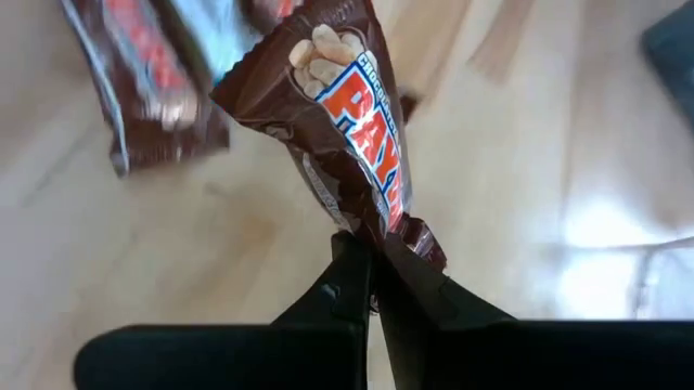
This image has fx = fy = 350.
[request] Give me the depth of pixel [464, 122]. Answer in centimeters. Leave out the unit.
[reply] 19.9
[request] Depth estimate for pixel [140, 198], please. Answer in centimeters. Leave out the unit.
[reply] 12.8
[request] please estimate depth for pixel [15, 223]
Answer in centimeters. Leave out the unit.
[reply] 11.3
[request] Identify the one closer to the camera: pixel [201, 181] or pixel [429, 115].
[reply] pixel [201, 181]
